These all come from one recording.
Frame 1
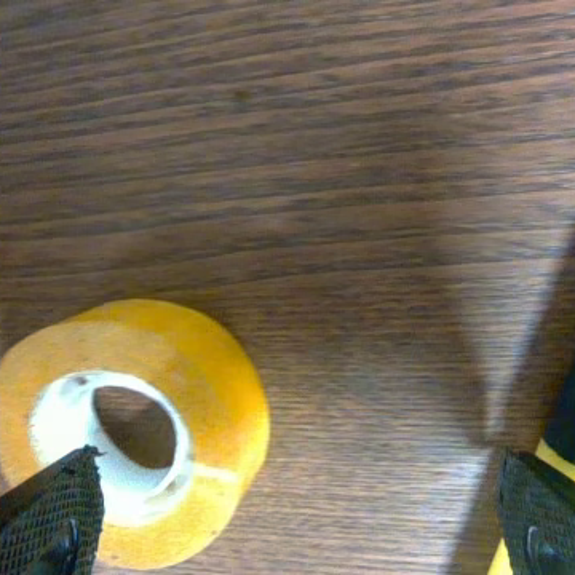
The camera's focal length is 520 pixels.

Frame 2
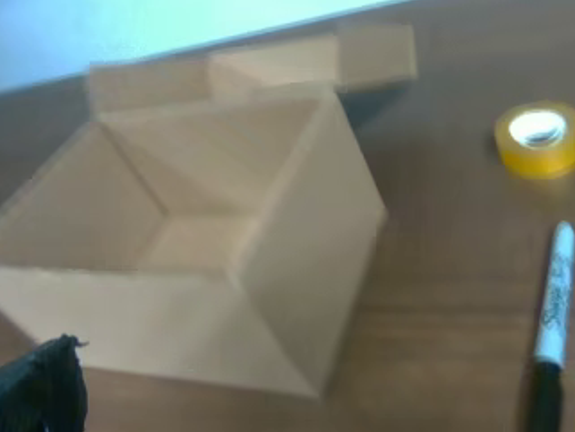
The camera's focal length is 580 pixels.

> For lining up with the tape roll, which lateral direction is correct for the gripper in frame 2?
Right.
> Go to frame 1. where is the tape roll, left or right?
Left.
